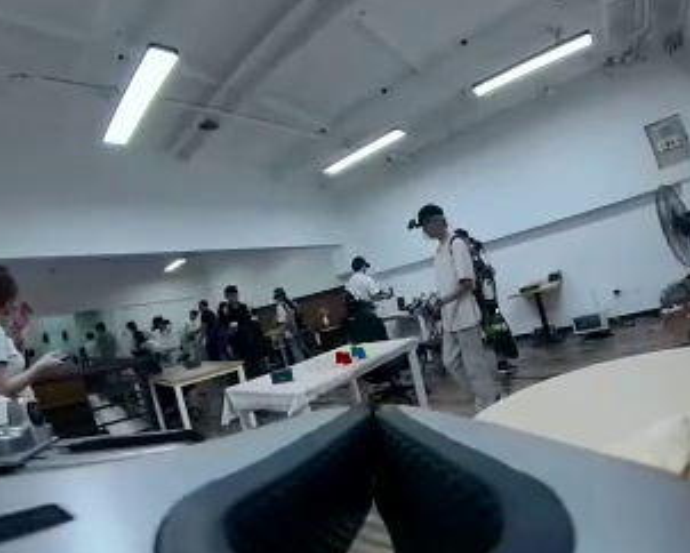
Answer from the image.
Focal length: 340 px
**If I'm looking through this camera, how far away is the spot at 380,396? Round it.**
around 4.2 m

**Estimate the distance between the camera and the spot at 174,423. Round it.**
around 4.9 m

**distance camera the spot at 464,33
Round it.**
around 3.3 m

**How far away does the spot at 263,67 sit from the point where this was shot? Round it.**
around 3.4 m

